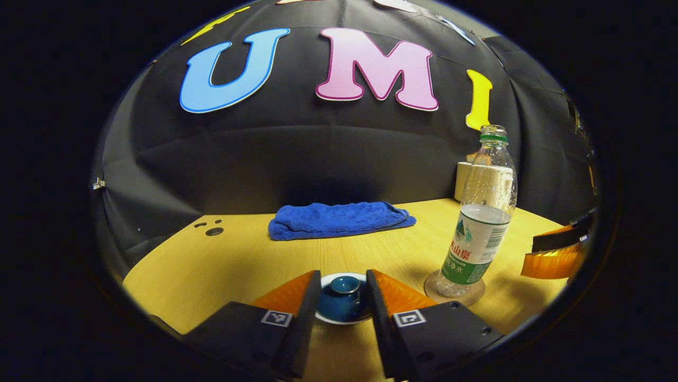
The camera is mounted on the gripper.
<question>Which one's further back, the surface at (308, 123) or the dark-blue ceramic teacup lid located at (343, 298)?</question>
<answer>The surface at (308, 123)</answer>
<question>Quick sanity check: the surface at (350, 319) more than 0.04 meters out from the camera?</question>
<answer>Yes</answer>
